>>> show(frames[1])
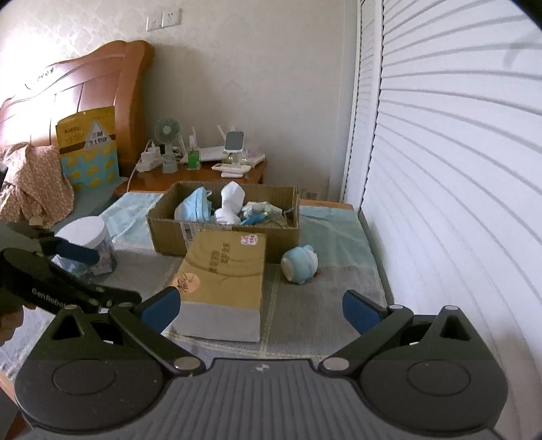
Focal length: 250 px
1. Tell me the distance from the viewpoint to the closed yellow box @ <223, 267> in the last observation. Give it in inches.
About 10.7 inches.
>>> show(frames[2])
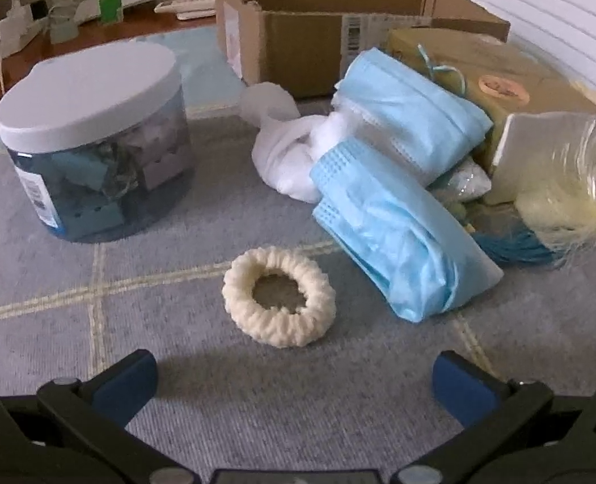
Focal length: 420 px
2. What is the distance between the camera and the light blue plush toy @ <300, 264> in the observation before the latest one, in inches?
It's about 12.4 inches away.
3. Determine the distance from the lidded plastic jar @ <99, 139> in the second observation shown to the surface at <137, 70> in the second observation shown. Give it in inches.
Looks like 1.7 inches.
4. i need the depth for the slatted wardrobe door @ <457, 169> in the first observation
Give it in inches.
The depth is 7.2 inches.
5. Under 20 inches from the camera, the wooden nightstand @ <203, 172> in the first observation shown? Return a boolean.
False
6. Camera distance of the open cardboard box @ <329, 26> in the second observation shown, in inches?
Depth: 10.2 inches.
